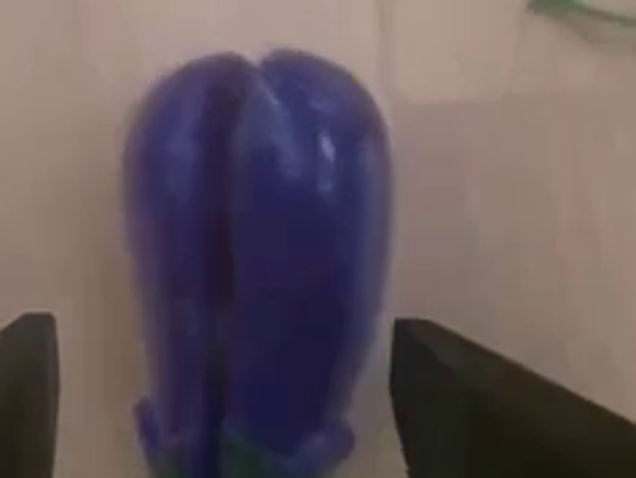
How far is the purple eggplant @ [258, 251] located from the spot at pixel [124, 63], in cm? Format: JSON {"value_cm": 4.9}
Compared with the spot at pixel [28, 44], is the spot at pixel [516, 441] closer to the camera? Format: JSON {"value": true}
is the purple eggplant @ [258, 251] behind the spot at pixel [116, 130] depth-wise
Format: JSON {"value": false}
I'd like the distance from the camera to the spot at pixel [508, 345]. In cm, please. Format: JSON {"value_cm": 14.4}
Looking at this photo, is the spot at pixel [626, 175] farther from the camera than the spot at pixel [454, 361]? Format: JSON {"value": true}
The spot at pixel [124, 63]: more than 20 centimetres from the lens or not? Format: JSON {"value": false}
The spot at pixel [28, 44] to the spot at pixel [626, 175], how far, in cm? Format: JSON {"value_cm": 9.7}
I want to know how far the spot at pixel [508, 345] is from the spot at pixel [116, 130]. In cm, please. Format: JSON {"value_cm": 7.0}
